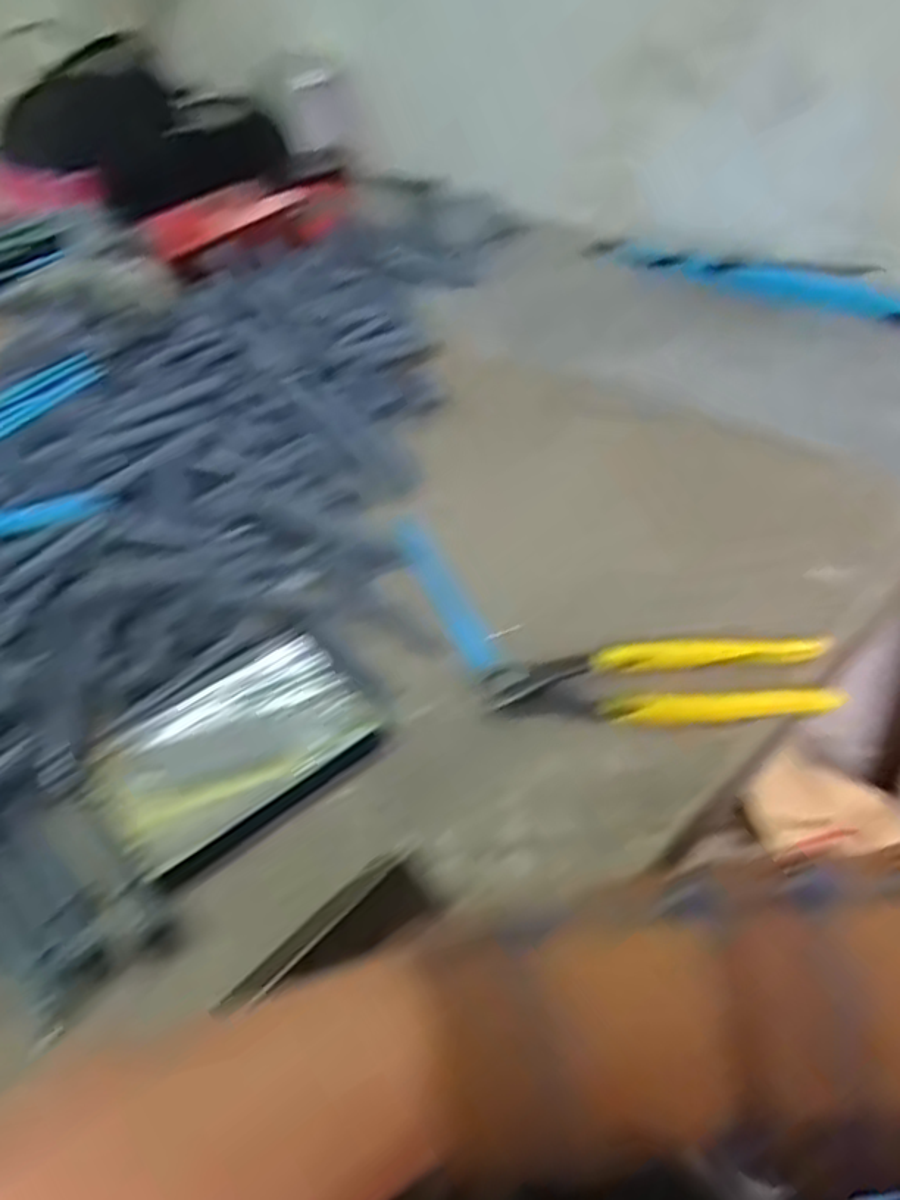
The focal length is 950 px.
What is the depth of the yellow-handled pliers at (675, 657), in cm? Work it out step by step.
Opposite edges: (482, 693), (840, 693)
Physical size parallel to the image plane ≈ 17.6 cm
Apparent size = 840 - 482 = 358 px
Distance = focal length · physical size / apparent size = 950 · 17.6 / 358 = 46.7 cm
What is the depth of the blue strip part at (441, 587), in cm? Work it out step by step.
Opposite edges: (397, 521), (491, 672)
Physical size parallel to the image plane ≈ 10.1 cm
Apparent size = √((491 - 397)² + (672 - 521)²) = 178 px
Distance = focal length · physical size / apparent size = 950 · 10.1 / 178 = 53.9 cm
